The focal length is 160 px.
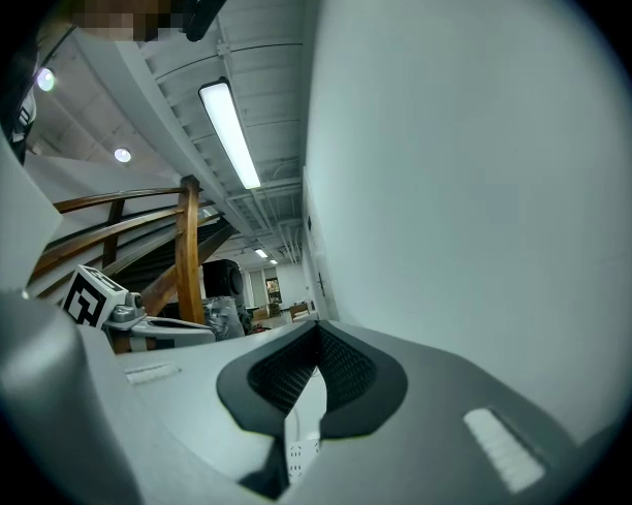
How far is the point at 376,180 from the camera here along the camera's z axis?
38.6 cm

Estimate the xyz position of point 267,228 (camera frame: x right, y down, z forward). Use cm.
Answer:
(-94.4, -46.3, 296.8)

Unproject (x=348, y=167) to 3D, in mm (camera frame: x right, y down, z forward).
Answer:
(121, -314, 527)

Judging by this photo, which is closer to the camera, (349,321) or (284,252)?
(349,321)

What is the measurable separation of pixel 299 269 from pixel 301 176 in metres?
2.738

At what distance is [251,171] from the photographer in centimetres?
136.4

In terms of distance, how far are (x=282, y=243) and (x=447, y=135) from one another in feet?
11.946

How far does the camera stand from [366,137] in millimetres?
368

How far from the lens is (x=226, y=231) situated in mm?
2372

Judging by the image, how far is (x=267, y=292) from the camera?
13.108 ft

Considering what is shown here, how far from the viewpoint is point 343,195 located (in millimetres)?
645

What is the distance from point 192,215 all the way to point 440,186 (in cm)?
175.0

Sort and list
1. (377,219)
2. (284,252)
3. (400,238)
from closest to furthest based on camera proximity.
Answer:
(400,238)
(377,219)
(284,252)

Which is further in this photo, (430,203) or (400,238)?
(400,238)

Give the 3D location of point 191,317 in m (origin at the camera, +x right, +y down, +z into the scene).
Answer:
(-1.023, 0.547, 1.044)

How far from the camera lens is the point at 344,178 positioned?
1.940 feet

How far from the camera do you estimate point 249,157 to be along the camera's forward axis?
1.183 m

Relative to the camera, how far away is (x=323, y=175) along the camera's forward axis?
865 mm

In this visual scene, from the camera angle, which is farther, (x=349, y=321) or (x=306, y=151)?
(x=306, y=151)

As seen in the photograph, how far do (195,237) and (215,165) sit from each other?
0.881 m

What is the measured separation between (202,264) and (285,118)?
253.5 cm

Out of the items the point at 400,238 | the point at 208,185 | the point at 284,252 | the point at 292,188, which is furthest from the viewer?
the point at 284,252

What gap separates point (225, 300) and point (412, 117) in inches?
85.18
